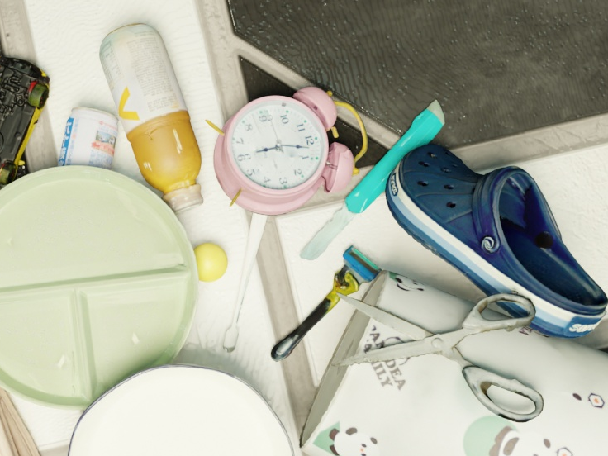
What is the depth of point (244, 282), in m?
0.775
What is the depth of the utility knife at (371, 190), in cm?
79.1
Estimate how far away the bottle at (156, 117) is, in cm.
76.3
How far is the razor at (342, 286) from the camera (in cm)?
77.7
